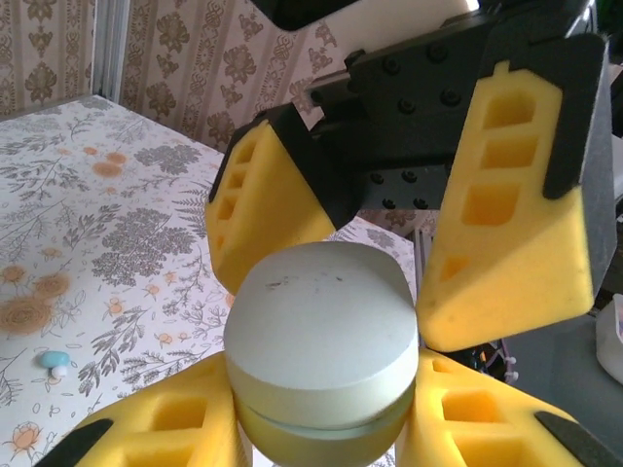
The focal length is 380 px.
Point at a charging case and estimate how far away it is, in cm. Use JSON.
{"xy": [321, 341], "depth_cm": 6.9}
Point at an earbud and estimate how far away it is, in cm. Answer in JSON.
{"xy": [54, 360], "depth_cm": 32.6}
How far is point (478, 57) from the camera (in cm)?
11.0
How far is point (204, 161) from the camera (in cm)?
71.2
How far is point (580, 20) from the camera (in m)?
0.085
